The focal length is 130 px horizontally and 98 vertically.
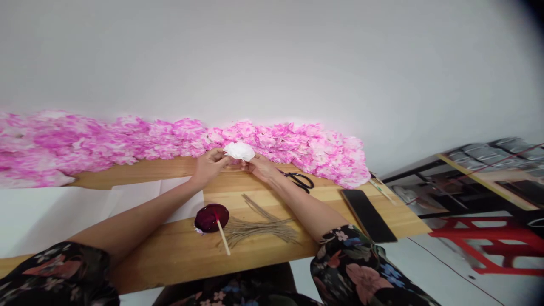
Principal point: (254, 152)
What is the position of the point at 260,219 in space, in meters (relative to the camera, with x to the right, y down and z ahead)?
(0.015, 0.207, 0.309)

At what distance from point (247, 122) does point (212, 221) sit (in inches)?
12.42

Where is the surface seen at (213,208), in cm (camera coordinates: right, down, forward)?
(-8.5, 15.6, 28.0)

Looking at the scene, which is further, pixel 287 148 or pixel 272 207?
pixel 287 148

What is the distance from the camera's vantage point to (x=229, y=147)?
30.9 centimetres

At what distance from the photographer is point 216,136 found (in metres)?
0.375

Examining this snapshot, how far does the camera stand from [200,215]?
0.871 ft

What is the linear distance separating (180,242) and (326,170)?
43.5cm

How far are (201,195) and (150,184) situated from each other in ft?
0.411

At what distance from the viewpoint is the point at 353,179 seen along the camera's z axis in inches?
16.31

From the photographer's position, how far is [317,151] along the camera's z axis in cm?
39.9

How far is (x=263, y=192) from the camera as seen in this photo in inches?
14.33

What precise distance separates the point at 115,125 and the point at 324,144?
1.746 feet

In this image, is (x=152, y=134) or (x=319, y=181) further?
(x=319, y=181)

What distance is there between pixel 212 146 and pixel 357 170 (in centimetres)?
46.8

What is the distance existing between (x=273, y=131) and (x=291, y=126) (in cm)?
5.5

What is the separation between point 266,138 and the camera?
1.278 ft

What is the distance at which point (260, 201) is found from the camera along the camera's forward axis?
341 mm

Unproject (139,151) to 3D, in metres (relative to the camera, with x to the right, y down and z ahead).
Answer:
(-0.303, -0.005, 0.351)

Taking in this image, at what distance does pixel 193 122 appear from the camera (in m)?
0.347

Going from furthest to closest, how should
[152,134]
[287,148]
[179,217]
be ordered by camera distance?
[287,148]
[152,134]
[179,217]

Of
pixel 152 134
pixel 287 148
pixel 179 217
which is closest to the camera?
pixel 179 217
